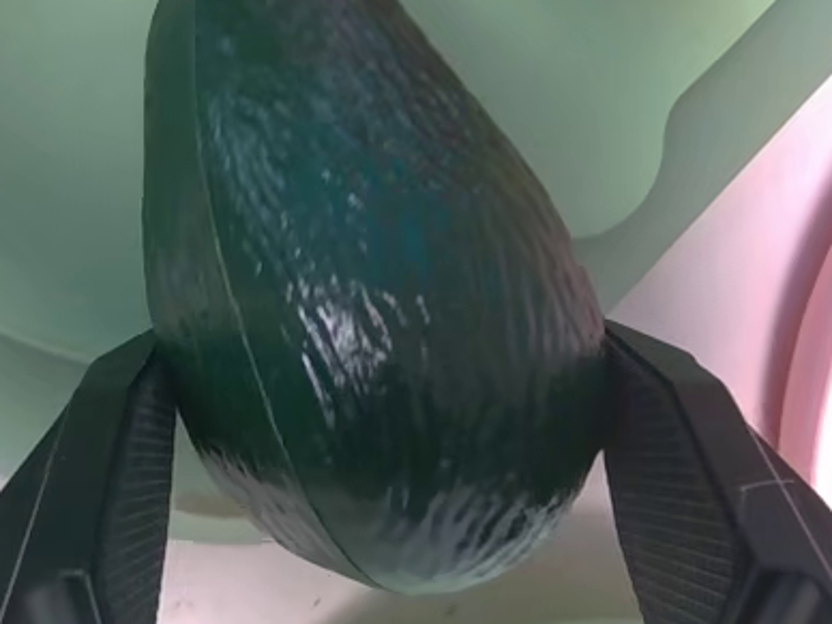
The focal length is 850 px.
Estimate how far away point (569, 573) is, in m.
0.174
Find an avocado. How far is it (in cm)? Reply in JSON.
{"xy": [376, 312], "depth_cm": 9.0}
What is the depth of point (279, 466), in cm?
9.6
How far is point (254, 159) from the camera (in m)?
0.094
